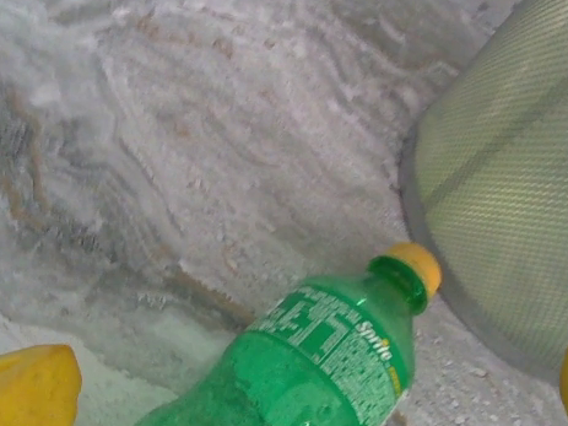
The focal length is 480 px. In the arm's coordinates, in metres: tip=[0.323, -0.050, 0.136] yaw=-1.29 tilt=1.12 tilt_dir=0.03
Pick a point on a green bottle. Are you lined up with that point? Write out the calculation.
Green bottle: pixel (304, 384)
Where the gripper would land, going straight down: (211, 424)
Offset right in the picture: about 0.025 m
Offset up in the picture: about 0.011 m
Picture right, in the arm's axes = (cos(yaw), sin(yaw)) = (cos(-1.29), sin(-1.29)) = (0.277, -0.961)
Picture up, in the arm's axes = (-sin(yaw), cos(yaw)) = (0.961, 0.277)
Move = offset right * picture right + offset up * picture up = 0.025 * (0.277, -0.961) + 0.011 * (0.961, 0.277) = (0.017, -0.021) m
Target = tip + move = (0.323, -0.050) + (0.017, -0.021) = (0.340, -0.071) m
Distance to move = sqrt(0.017^2 + (-0.021)^2) = 0.027 m
Lined up (within 0.02 m)? 0.027 >= 0.02, so no
